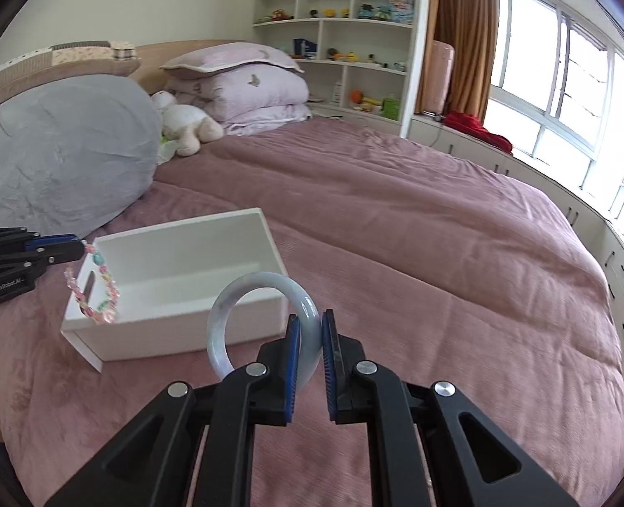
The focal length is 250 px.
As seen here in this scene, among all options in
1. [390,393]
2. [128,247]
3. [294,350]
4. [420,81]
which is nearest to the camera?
[390,393]

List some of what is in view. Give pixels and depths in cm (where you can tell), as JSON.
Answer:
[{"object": "pale jade bangle", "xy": [233, 311]}, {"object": "white open box", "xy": [266, 236], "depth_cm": 33.6}, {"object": "plush toy", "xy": [188, 125], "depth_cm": 75.6}]

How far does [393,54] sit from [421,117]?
52.5 cm

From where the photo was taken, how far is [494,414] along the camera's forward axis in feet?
0.703

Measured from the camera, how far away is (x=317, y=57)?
1.206 m

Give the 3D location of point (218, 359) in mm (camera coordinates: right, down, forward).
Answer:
(-48, 55, 117)

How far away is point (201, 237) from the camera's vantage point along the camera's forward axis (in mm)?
368

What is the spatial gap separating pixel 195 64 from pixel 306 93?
606 millimetres

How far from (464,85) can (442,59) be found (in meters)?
0.298

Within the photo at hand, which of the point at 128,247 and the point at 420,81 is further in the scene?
the point at 420,81

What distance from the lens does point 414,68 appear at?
1051mm

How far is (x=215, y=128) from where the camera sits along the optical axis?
0.777m

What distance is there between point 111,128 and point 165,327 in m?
0.445

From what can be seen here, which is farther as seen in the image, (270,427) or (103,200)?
(103,200)

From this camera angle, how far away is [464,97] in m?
1.382

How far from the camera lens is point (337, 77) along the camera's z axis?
49.98 inches

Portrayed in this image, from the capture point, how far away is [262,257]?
0.394 m

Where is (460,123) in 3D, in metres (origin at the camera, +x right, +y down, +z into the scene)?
(1.032, -0.900, 1.364)
